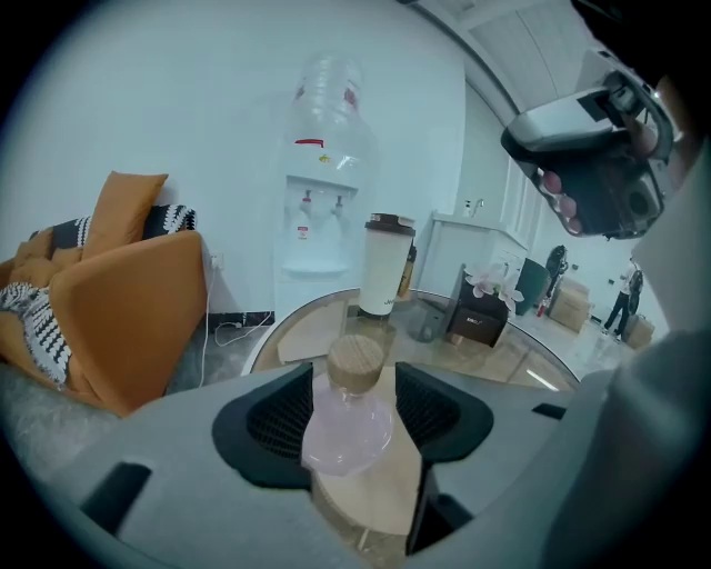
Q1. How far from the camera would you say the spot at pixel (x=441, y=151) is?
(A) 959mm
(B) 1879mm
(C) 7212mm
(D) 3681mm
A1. A

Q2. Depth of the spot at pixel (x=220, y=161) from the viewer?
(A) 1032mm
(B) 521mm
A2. B

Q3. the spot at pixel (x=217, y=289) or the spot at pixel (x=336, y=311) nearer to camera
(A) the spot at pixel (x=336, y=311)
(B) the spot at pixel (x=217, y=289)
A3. A

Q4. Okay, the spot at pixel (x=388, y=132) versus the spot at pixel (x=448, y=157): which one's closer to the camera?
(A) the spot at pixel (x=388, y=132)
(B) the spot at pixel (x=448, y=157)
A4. A

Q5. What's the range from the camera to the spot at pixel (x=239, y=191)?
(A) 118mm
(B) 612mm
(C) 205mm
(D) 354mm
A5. B

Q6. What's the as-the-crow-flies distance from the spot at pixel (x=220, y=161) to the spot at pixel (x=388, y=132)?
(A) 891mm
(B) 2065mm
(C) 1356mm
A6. A

